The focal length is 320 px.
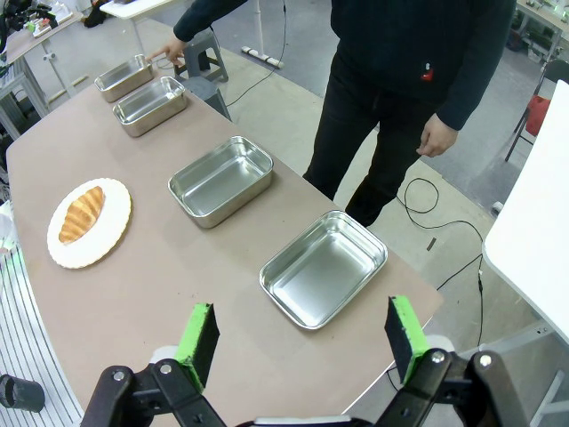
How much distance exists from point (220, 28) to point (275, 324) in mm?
3381

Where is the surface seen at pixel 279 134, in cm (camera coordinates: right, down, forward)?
(-3.5, -54.7, 202.1)

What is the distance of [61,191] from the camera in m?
0.665

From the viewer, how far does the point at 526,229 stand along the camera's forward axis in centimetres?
55.9

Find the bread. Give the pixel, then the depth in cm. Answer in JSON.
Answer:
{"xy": [81, 214], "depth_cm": 57.6}

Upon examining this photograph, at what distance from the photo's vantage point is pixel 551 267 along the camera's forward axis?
0.510m

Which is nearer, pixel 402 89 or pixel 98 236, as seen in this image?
pixel 98 236

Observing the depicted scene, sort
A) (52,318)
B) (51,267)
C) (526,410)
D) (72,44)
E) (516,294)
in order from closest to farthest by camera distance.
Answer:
(52,318)
(51,267)
(526,410)
(516,294)
(72,44)

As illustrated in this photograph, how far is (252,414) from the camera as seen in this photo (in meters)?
0.412

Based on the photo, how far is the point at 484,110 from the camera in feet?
6.763

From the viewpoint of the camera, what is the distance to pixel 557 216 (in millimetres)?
572

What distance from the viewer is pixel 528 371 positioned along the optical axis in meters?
1.091

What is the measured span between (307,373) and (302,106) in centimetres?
200.8

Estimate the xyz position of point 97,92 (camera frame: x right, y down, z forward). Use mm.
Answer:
(-628, -424, 890)

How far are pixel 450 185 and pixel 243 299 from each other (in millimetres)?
1589

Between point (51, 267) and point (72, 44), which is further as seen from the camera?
point (72, 44)

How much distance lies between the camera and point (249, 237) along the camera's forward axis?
573 mm

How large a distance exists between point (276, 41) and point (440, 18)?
256.9cm
